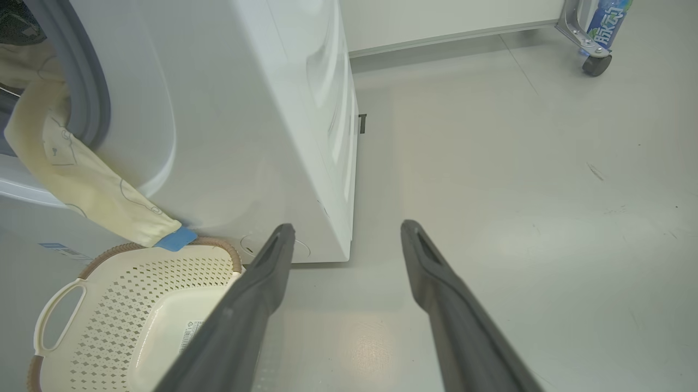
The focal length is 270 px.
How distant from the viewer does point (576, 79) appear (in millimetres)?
660

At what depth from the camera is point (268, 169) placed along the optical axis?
0.28 meters

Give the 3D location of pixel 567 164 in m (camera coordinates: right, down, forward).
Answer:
(0.432, -0.061, 0.523)

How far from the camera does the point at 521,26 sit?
710 mm

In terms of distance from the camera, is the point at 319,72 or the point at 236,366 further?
the point at 319,72

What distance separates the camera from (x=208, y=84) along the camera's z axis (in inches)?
7.92

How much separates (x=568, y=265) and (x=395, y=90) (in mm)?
586

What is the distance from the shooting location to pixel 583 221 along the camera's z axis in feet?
1.48

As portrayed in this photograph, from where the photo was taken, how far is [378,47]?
2.439ft

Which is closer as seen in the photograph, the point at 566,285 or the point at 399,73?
the point at 566,285

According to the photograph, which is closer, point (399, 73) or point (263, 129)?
point (263, 129)

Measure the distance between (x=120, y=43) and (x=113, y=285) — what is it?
0.43 m

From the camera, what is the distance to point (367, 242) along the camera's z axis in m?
0.50

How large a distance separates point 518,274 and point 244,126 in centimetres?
44.5

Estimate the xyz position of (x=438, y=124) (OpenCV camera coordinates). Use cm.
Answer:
(21.6, -17.1, 65.4)

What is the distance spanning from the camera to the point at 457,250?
1.509 feet

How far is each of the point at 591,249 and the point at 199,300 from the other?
0.68 m
